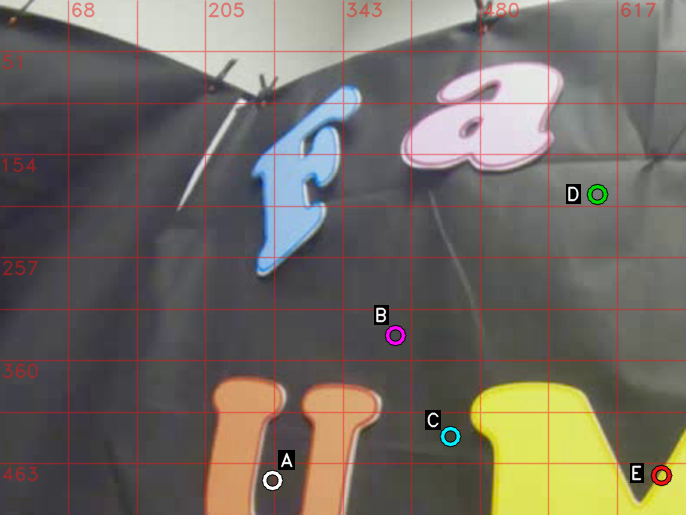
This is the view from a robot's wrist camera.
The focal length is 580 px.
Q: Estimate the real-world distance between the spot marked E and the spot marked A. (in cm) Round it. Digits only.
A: 51
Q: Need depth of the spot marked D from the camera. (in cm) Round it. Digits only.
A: 58
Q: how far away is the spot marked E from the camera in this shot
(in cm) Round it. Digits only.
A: 38
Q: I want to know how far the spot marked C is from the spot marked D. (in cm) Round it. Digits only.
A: 34
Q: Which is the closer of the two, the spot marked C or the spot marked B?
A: spot marked C
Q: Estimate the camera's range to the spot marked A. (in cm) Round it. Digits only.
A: 71
